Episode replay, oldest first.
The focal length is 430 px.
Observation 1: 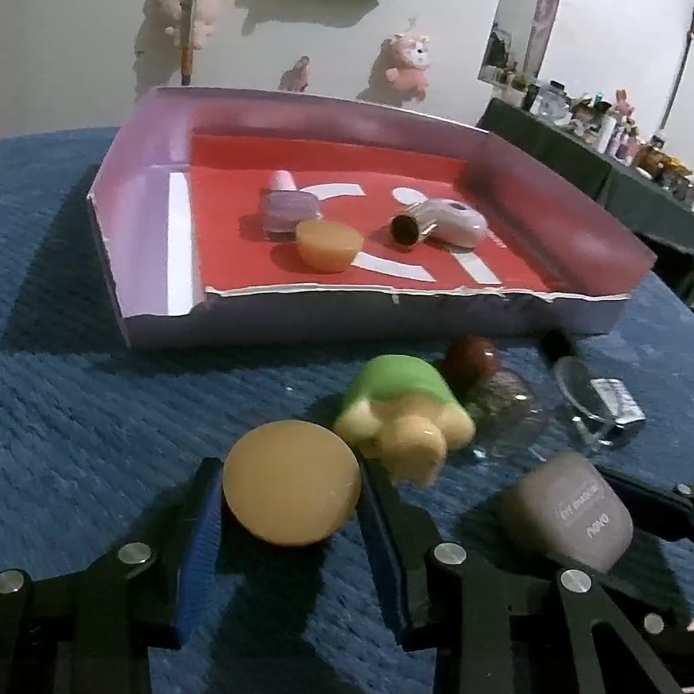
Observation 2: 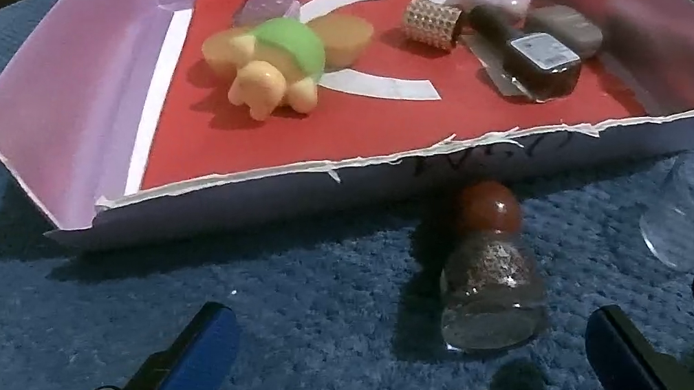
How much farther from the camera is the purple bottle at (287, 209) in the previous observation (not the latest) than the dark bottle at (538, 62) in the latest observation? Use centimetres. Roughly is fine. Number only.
4
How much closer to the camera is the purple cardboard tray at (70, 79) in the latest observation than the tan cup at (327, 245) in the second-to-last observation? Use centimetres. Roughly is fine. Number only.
9
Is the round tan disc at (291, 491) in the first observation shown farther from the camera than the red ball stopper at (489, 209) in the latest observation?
No.
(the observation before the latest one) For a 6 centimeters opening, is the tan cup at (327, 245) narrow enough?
Yes.
